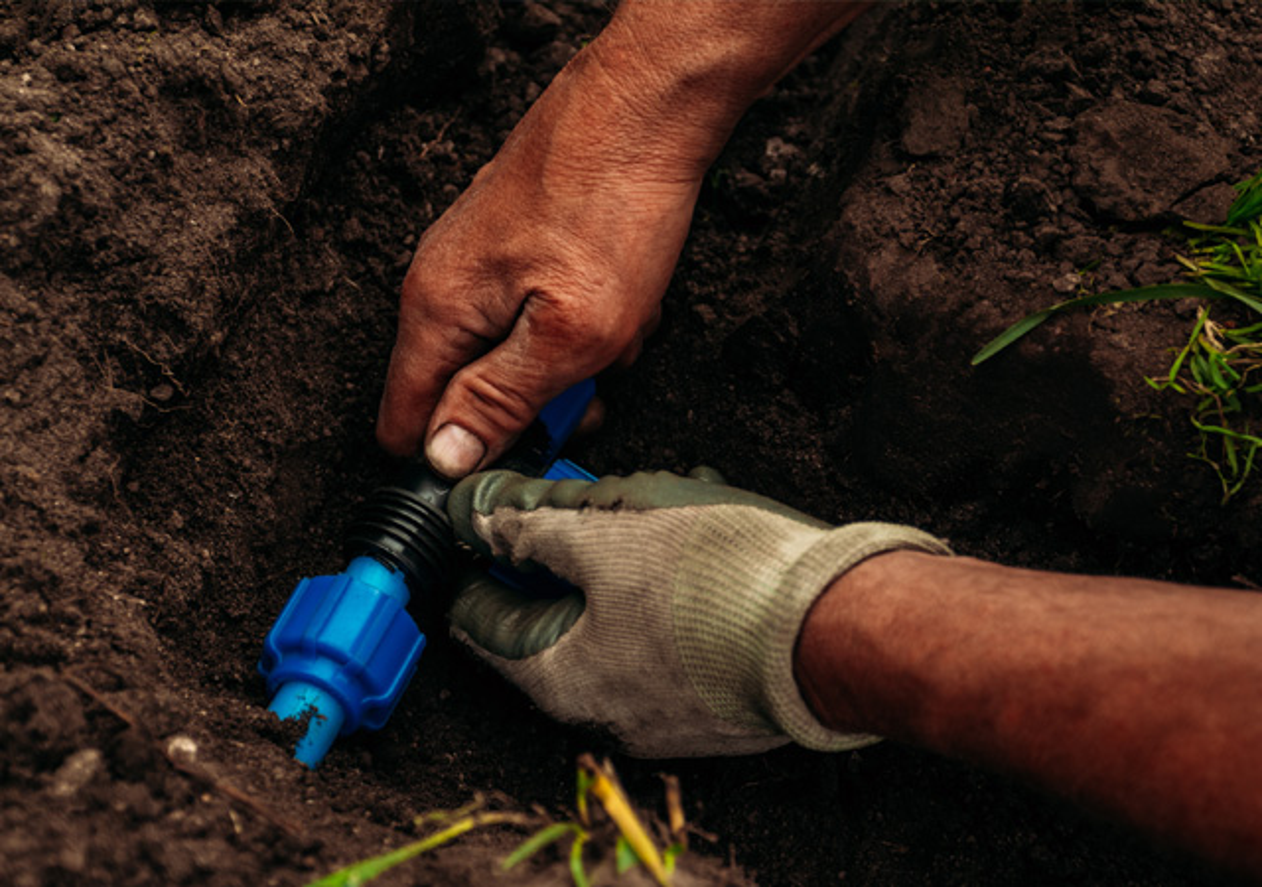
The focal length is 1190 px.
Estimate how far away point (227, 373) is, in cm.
51.9
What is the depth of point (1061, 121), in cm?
50.7
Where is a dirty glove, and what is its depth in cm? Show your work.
Location: (657, 606)
Opposite edges: (468, 582), (945, 550)
Size in the image = sqrt((945 - 468)**2 + (582 - 550)**2) = 478 px
Actual size ~ 18.1 cm
Depth = focal length * actual size / size in the image = 1190 * 18.1 / 478 = 45.1 cm
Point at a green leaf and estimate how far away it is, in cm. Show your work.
Location: (1091, 302)
Opposite edges: (973, 357), (1261, 304)
Size in the image = sqrt((1261 - 973)**2 + (357 - 304)**2) = 293 px
Actual size ~ 11.8 cm
Depth = focal length * actual size / size in the image = 1190 * 11.8 / 293 = 47.9 cm
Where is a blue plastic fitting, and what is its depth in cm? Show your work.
Location: (369, 598)
Opposite edges: (282, 716), (586, 381)
Size in the image = sqrt((586 - 282)**2 + (716 - 381)**2) = 452 px
Actual size ~ 17.9 cm
Depth = focal length * actual size / size in the image = 1190 * 17.9 / 452 = 47.1 cm
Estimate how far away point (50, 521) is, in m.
0.44
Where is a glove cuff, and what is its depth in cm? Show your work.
Location: (801, 604)
Opposite edges: (781, 728), (862, 523)
Size in the image = sqrt((862 - 781)**2 + (728 - 523)**2) = 220 px
Actual size ~ 7.6 cm
Depth = focal length * actual size / size in the image = 1190 * 7.6 / 220 = 41.1 cm
